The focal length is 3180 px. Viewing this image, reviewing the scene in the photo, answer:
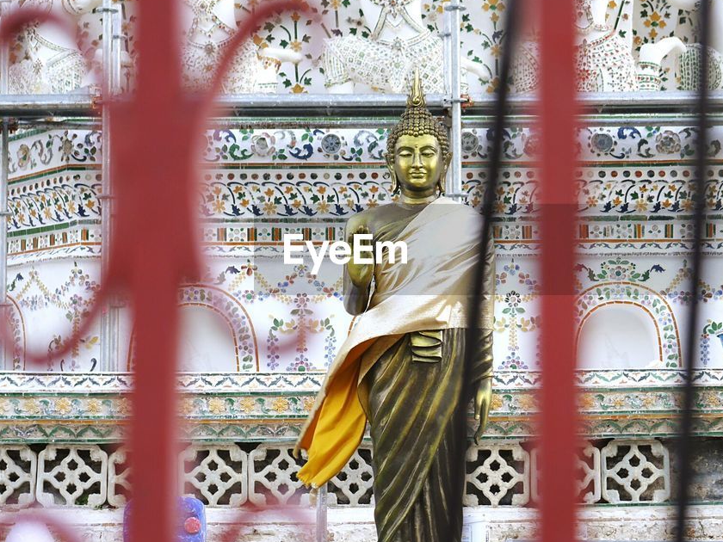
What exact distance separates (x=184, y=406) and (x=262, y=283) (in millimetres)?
15600

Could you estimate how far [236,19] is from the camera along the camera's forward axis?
19.3 m

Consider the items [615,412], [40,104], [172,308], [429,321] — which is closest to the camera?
[172,308]

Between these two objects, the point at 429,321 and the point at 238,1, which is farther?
the point at 238,1

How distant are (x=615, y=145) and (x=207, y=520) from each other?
6.15m

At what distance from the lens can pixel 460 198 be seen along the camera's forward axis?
1679cm

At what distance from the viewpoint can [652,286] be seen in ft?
61.5

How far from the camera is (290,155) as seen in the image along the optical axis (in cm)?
1858

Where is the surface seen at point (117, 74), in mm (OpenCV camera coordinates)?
(-1414, -1140, 18428)

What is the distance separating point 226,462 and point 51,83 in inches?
213

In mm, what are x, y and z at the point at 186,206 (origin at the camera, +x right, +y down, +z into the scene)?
(-141, -51, 2552)

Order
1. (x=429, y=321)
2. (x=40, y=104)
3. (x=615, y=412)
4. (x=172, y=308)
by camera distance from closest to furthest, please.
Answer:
(x=172, y=308), (x=429, y=321), (x=615, y=412), (x=40, y=104)

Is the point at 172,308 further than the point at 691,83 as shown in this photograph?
No

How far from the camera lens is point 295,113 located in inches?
716

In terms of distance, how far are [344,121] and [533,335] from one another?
6.11 ft

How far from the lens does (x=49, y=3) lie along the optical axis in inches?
761

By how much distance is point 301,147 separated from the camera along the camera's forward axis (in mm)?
18583

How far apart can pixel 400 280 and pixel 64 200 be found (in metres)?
9.77

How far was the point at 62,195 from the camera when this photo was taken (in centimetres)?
1878

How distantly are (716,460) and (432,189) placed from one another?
15.1 feet

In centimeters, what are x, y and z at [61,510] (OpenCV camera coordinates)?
(-127, 102, 1350)

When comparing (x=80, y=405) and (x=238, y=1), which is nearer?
(x=80, y=405)

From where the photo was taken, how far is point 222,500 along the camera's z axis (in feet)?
46.1
